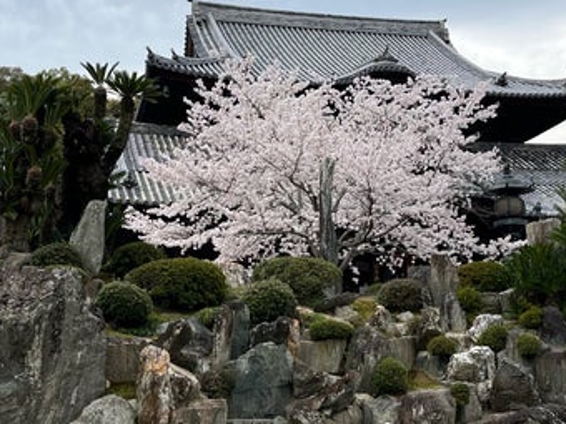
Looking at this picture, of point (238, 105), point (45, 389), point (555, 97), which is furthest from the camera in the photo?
point (555, 97)

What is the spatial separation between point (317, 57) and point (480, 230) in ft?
37.4

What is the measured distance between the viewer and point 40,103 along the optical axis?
51.4 ft

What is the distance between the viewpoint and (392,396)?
12816 millimetres

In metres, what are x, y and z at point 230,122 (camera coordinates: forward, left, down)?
(21.36, 1.23, -2.11)

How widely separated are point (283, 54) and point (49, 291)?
2474 cm

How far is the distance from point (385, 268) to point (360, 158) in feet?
24.1

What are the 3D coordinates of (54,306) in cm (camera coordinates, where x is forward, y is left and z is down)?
(1069, 270, 112)

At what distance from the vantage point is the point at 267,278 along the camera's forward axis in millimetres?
15144

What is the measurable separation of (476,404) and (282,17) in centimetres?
2675

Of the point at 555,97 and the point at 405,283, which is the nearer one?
the point at 405,283

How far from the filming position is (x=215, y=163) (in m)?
19.7

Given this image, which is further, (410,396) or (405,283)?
(405,283)

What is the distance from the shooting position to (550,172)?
29.8 metres

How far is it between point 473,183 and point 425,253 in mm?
4802

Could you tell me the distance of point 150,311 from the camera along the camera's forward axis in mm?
13364

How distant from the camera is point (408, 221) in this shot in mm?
21638

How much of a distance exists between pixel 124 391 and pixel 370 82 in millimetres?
16343

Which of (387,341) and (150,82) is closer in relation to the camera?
(387,341)

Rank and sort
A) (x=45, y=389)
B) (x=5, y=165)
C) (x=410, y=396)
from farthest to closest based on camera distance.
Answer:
(x=5, y=165)
(x=410, y=396)
(x=45, y=389)

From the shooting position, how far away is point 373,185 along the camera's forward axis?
19109mm

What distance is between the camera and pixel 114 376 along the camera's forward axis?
11775 mm

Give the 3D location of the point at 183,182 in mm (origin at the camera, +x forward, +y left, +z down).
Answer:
(20296, 2212, -669)
